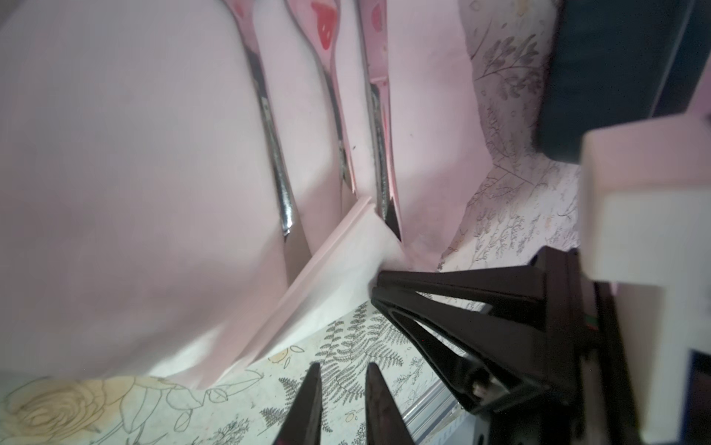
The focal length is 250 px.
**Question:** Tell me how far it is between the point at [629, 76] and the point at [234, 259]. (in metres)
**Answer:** 0.254

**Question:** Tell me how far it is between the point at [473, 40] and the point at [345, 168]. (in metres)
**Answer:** 0.106

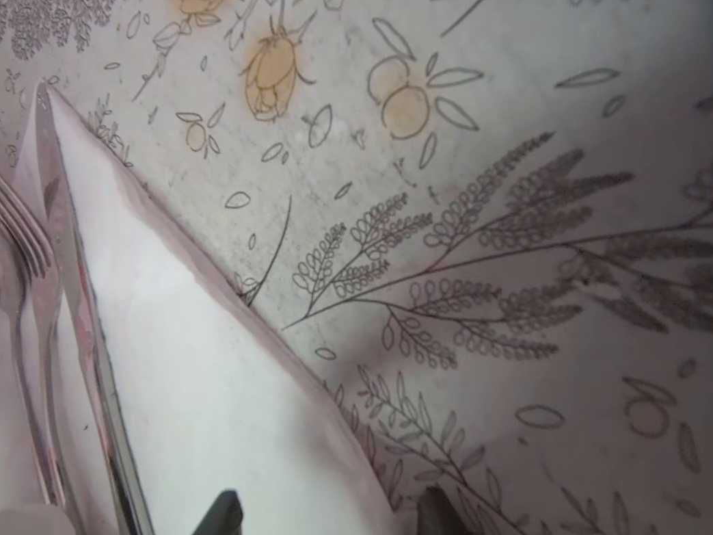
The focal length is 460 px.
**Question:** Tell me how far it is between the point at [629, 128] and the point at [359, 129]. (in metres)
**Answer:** 0.051

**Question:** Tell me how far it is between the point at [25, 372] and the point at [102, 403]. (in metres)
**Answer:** 0.056

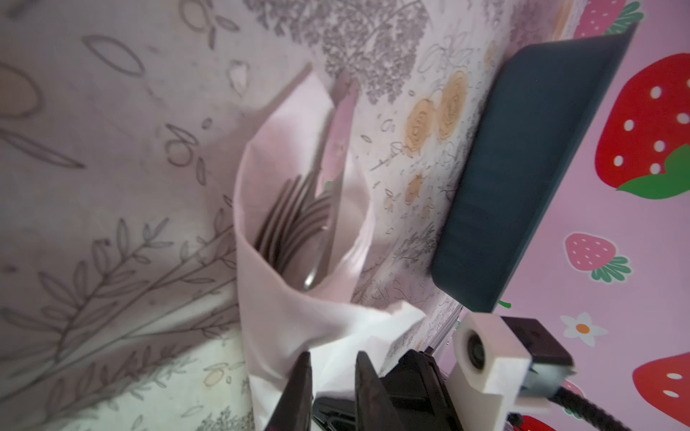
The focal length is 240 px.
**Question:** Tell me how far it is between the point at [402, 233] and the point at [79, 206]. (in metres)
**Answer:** 0.164

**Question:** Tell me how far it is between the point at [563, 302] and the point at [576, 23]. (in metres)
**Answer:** 0.447

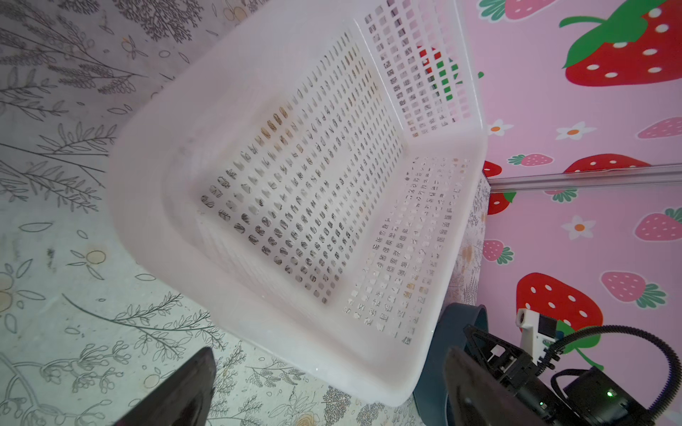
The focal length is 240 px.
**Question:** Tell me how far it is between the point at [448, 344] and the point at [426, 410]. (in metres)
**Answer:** 0.116

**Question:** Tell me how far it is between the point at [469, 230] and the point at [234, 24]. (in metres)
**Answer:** 0.634

